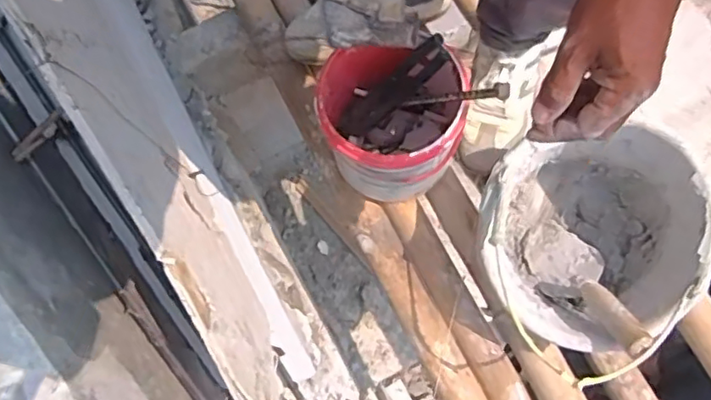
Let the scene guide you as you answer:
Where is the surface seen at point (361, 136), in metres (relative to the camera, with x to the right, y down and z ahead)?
(0.009, -0.094, 0.888)

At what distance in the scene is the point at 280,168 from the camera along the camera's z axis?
5.020 ft

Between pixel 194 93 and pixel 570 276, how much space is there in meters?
0.659

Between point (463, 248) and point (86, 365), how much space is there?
1.870 ft

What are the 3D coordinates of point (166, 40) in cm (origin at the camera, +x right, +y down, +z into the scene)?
(-32.5, -27.5, 102.8)

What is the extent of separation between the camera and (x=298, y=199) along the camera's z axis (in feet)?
4.963

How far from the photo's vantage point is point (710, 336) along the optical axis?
850 millimetres

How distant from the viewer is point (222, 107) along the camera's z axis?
3.907 feet

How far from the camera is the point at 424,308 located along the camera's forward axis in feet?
2.775

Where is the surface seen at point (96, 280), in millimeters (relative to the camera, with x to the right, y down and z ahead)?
(-213, 66, 493)

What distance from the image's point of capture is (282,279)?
0.909m

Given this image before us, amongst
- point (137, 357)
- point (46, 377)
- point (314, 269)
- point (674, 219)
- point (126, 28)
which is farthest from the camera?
point (314, 269)

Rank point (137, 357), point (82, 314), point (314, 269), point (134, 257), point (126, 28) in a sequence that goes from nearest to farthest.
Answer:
point (82, 314) → point (137, 357) → point (134, 257) → point (126, 28) → point (314, 269)

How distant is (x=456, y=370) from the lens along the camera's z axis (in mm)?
820

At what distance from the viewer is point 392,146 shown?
89.0cm

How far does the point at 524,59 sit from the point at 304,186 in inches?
30.61

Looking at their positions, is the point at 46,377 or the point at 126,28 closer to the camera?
the point at 46,377

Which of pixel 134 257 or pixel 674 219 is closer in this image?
pixel 134 257

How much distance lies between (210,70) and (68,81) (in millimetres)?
717

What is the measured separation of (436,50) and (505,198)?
7.83 inches

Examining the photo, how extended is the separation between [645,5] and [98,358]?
0.448 metres

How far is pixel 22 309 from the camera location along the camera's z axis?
0.365 metres

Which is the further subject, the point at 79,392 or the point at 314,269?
the point at 314,269
